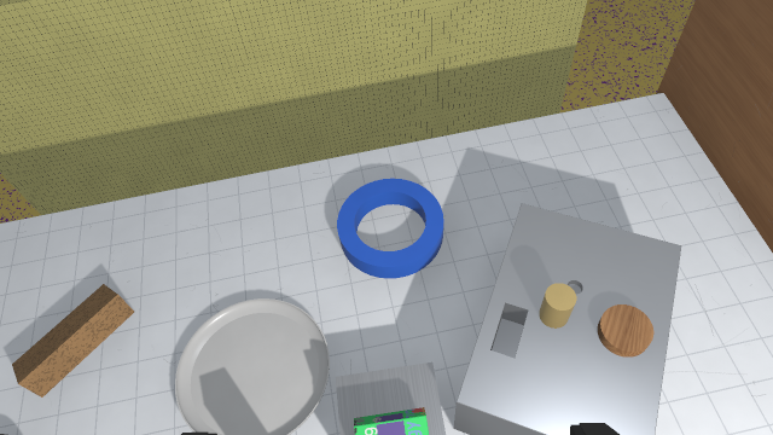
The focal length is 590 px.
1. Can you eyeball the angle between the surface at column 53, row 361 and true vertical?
2°
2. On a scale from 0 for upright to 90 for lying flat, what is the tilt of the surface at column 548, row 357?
90°
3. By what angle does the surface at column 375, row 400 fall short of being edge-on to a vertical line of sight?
90°
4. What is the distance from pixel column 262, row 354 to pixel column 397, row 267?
156 mm
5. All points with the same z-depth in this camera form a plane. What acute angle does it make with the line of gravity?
55°
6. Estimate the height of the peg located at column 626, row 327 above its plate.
11 mm
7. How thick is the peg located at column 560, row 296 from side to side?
24 mm
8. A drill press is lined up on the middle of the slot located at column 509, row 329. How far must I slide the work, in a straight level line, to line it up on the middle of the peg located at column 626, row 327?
91 mm
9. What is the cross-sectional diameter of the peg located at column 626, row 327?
41 mm
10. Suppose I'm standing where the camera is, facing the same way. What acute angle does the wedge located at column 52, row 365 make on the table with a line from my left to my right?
52°
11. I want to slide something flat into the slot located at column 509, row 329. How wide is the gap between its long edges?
20 mm
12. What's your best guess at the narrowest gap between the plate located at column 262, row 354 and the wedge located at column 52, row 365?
78 mm
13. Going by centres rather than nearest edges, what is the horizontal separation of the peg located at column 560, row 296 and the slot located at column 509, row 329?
40 mm
